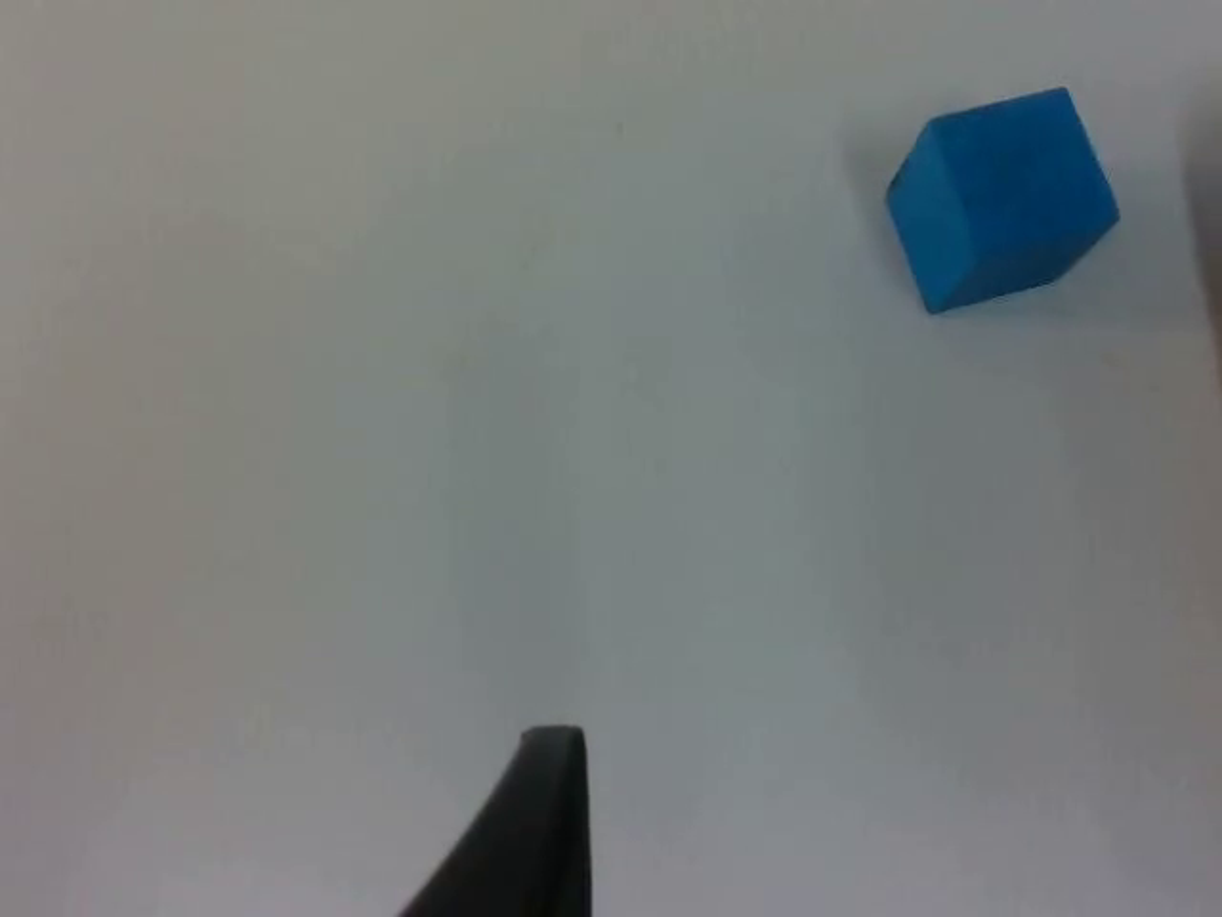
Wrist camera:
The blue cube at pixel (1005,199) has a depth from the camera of 14.7 inches.
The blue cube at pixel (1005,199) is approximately 2.8 inches in width.
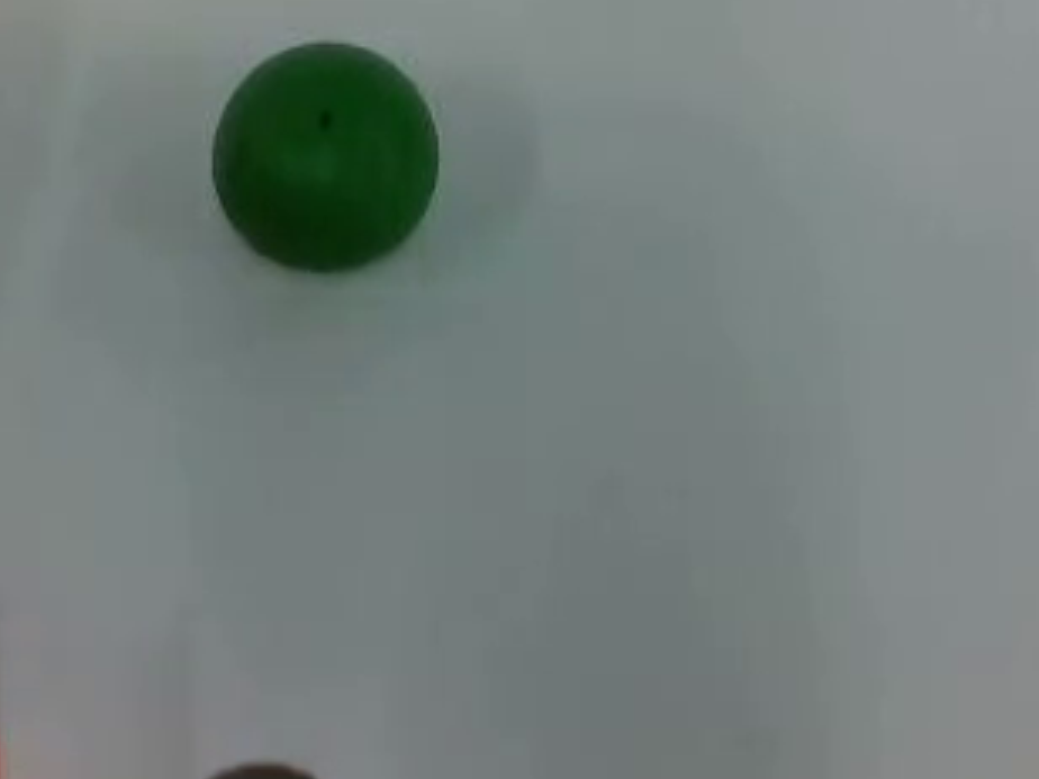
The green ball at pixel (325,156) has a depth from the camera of 15.2 inches.
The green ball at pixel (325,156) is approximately 1.7 inches in width.
